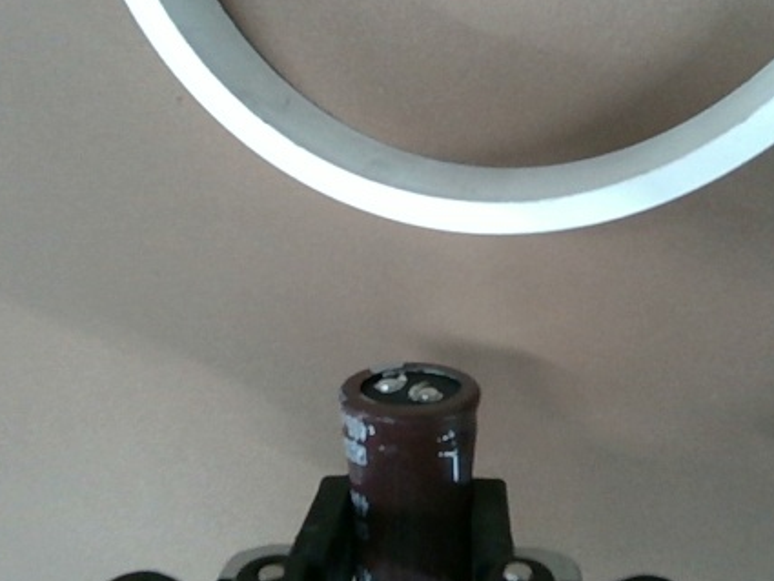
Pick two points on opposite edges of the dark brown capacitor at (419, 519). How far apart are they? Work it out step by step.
Real size ≈ 2.3 cm
Edge pixels: (357, 519), (468, 519)
Size in pixels = 468 − 357 = 111 px
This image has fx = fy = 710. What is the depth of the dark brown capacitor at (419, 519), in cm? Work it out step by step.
Distance = focal length × real size ÷ size in pixels = 710 × 2.3 ÷ 111 = 14.7 cm
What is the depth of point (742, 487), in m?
0.179
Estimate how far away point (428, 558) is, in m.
0.142
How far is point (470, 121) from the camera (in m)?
0.158
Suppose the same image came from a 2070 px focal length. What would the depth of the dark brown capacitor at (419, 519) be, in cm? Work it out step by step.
Distance = focal length × real size ÷ size in pixels = 2070 × 2.3 ÷ 111 = 42.9 cm
